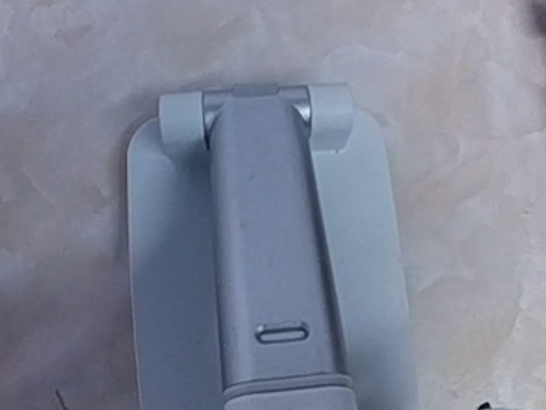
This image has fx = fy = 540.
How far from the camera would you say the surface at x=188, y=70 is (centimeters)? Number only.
14.8

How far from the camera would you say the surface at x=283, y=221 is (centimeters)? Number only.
9.9

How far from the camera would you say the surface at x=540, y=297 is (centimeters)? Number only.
13.7

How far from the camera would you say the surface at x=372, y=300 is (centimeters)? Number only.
12.9

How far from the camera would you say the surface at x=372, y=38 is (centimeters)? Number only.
15.3

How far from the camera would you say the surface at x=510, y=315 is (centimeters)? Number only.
13.5

